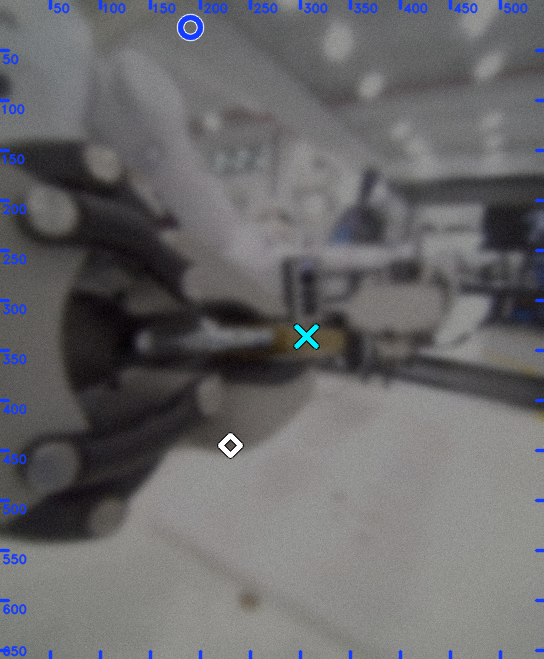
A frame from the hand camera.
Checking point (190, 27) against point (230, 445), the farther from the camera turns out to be point (190, 27).
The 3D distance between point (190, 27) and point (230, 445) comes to 5.14m.
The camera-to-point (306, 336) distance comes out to 0.11m.
